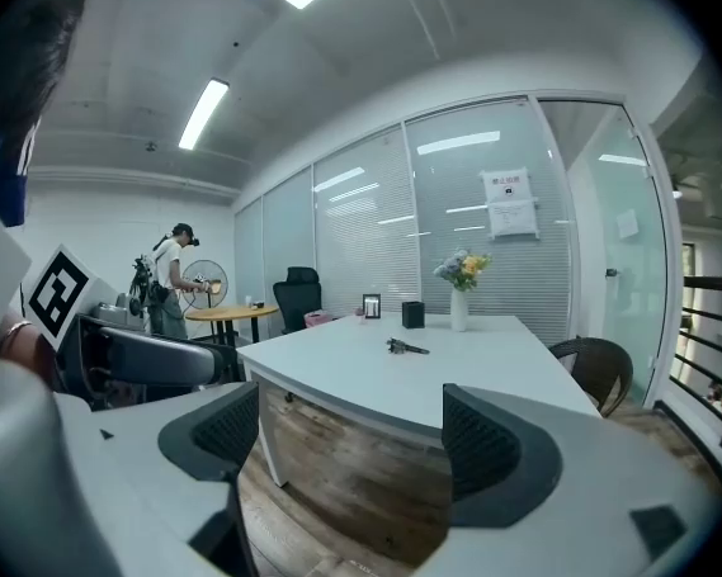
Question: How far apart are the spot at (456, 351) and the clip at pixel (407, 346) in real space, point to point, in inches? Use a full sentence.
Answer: A straight line from the spot at (456, 351) to the clip at pixel (407, 346) would be 6.1 inches long.

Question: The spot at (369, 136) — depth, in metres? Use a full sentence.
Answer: From the lens, the spot at (369, 136) is about 1.574 metres away.

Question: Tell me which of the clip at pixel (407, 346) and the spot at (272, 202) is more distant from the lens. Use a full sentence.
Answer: Of the clip at pixel (407, 346) and the spot at (272, 202), the one sitting further away is the spot at (272, 202).

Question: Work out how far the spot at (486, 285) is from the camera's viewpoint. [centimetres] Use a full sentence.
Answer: Seen from the camera, the spot at (486, 285) lies at a depth of 120.9 centimetres.

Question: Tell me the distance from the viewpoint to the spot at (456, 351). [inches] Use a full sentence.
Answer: Along the camera's viewing axis, the spot at (456, 351) is 22.1 inches out.

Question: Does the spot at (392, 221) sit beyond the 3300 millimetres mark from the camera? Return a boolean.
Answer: false

